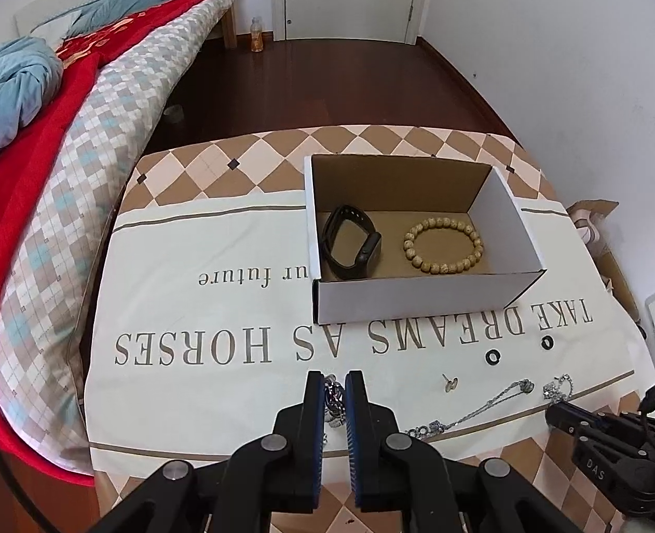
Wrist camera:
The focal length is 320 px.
Distance of the point at (555, 189) from the lens? Answer: 90.3 cm.
How far away does the tablecloth at pixel (205, 359) sit from the point where this was shot? Answer: 23.3 cm.
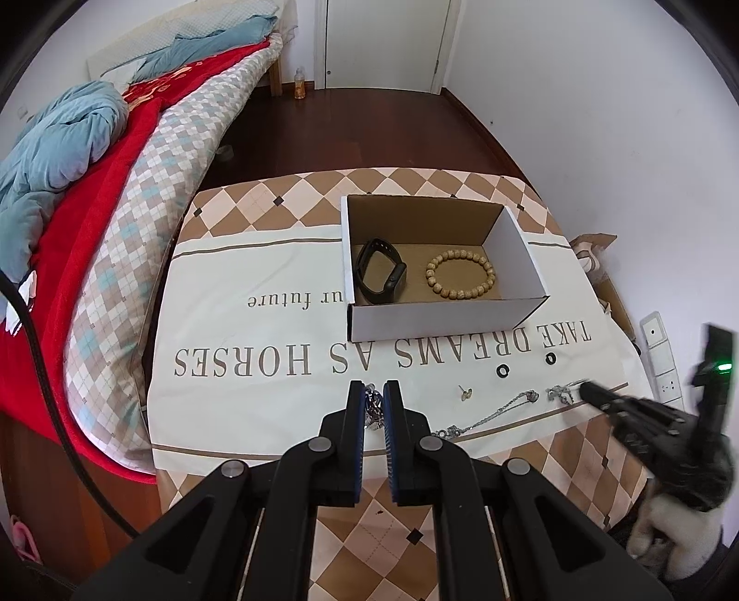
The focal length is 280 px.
Distance of the point at (402, 340) from the lens? Answer: 26.9 cm.
How far away does the small earring at pixel (464, 393) sit from the point where this was shot? Answer: 24.6 cm.
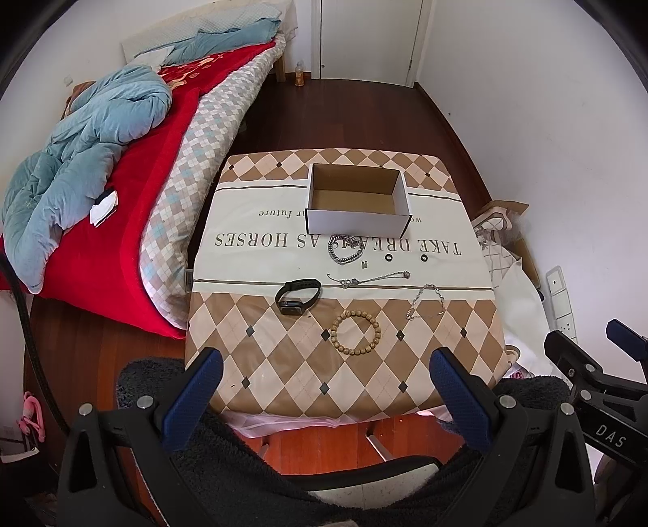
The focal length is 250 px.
Distance of the cloth-covered table at pixel (283, 365) from the lens? Answer: 35.9 cm.
How far away does the point at (117, 212) sit from the point where this was shot? Answer: 41.1 cm.
